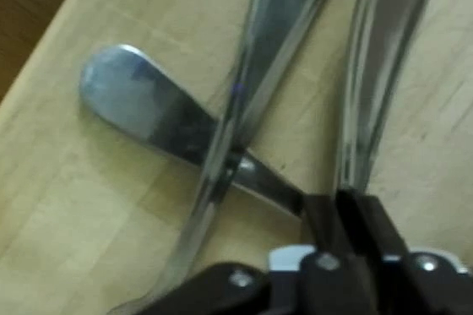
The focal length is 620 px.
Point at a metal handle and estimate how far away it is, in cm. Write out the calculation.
Position in the image: (381, 43)
Endpoints: (347, 53), (399, 70)
Span in pixels = sqrt((399 - 347)^2 + (70 - 53)^2) = 55 px
Physical span ≈ 1.5 cm
Distance = focal length * physical span / span in pixels = 620 * 1.5 / 55 = 16.9 cm
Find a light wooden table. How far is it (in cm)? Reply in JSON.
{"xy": [19, 270], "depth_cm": 17.8}
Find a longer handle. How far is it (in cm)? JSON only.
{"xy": [285, 8], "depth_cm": 15.5}
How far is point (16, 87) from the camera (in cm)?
16.2
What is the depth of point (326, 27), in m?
0.164
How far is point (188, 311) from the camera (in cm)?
10.9
